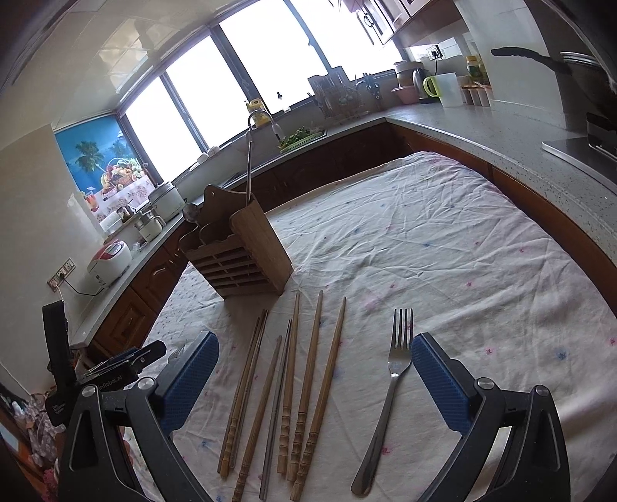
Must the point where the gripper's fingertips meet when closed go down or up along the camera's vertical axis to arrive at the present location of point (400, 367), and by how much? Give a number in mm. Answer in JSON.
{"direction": "down", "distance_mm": 54}

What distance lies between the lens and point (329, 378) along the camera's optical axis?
0.692 feet

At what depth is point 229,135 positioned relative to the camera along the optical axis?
5.957 ft

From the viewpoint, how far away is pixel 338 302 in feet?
0.948

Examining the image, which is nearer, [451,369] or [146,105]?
[451,369]

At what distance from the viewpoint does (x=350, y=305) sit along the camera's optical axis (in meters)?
0.277

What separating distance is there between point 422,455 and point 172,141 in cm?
261.9

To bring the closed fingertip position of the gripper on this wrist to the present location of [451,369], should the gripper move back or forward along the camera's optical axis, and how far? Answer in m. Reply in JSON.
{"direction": "back", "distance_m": 0.054}

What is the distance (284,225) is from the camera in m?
0.547

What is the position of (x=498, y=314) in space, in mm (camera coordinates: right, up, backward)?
(174, -47, -171)

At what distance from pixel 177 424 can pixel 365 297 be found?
0.240 m

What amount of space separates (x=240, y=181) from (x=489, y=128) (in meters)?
1.281

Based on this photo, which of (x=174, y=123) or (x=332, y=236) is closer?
(x=332, y=236)

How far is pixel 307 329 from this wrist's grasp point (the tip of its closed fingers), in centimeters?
15.3

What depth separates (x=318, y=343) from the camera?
0.829 ft

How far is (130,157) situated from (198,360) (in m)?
2.655

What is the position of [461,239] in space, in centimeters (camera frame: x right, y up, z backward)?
(19.3, 3.4, -26.5)

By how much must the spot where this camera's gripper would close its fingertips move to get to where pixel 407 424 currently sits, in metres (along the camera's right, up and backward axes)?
(0.073, -0.089, -0.017)

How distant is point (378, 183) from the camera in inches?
19.96

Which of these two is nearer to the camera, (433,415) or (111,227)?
(433,415)

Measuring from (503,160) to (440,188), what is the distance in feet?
0.450

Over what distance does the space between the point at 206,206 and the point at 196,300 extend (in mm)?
214

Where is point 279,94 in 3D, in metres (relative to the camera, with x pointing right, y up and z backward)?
(-0.262, 1.304, -1.460)

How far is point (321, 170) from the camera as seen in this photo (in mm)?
1268

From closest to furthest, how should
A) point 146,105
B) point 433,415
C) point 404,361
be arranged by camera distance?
point 433,415 < point 404,361 < point 146,105

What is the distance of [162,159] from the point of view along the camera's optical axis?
1.917 m

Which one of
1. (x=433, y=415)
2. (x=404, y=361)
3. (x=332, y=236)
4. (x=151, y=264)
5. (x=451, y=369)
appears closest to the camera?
(x=451, y=369)
